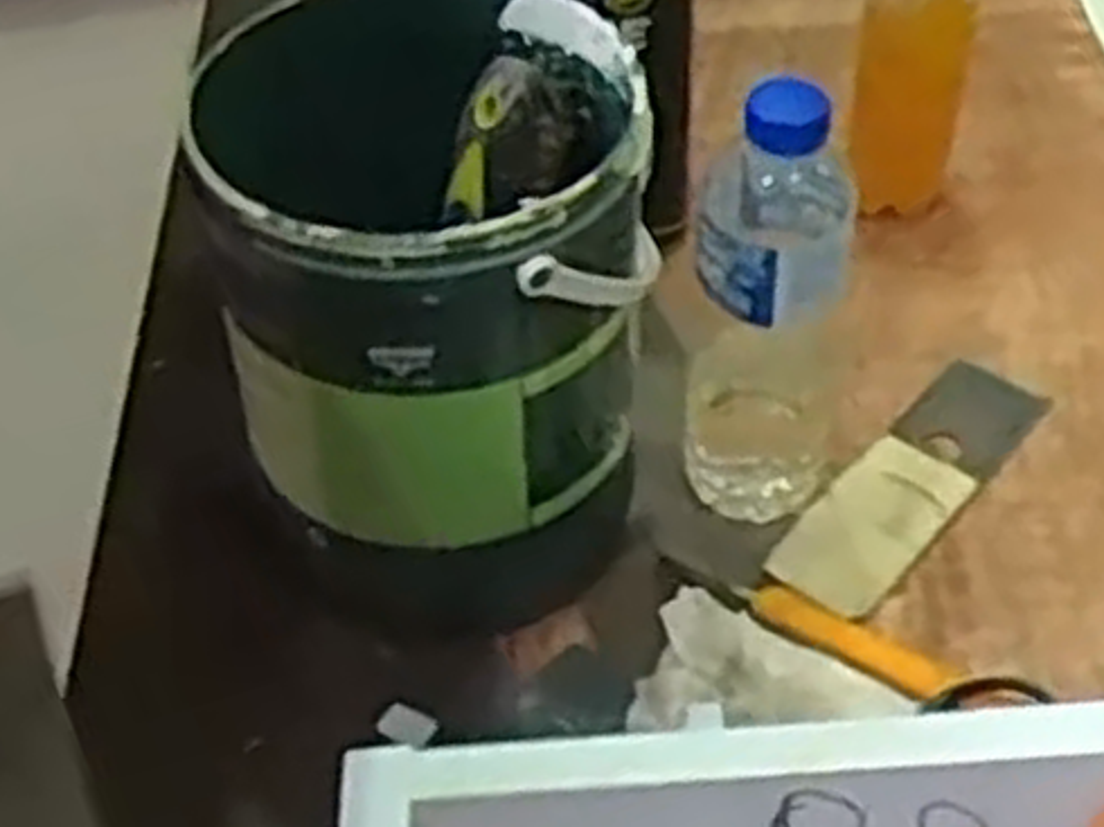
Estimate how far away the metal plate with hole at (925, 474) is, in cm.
75.3
